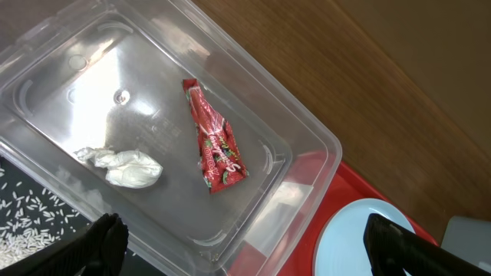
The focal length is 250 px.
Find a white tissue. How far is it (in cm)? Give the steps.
Pixel: (133, 169)
Endpoints: (117, 185), (119, 153)
Size in the image = √((119 − 117)² + (185 − 153)²) = 32 px
Actual size ≈ 3.2 cm
Distance = focal length × actual size / size in the image = 250 × 3.2 / 32 = 25.0 cm
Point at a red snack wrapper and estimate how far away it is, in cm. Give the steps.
Pixel: (224, 169)
Endpoints: (190, 79), (229, 185)
Size in the image = √((229 − 190)² + (185 − 79)²) = 113 px
Actual size ≈ 13.5 cm
Distance = focal length × actual size / size in the image = 250 × 13.5 / 113 = 29.9 cm
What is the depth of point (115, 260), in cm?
8.8
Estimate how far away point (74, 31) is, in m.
0.279
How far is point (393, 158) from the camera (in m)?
0.407
